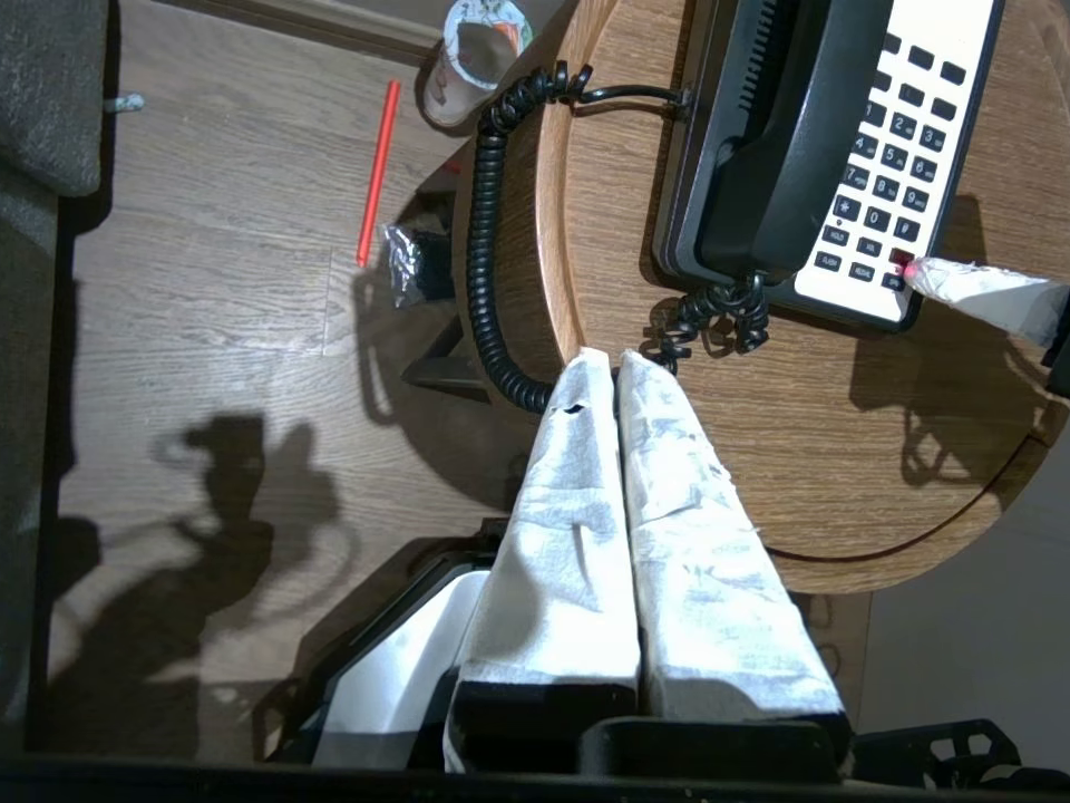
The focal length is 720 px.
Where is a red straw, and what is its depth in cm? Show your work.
Location: (391, 96)
Opposite edges: (360, 267), (395, 80)
Apparent span = sqrt((395 - 360)**2 + (267 - 80)**2) = 190 px
Real span ~ 23.9 cm
Depth = focal length * real span / apparent span = 720 * 23.9 / 190 = 90.6 cm
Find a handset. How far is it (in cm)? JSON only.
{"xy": [772, 187], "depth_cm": 29.6}
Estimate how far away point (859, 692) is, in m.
1.21
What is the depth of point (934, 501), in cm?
43.2
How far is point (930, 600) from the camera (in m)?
1.09
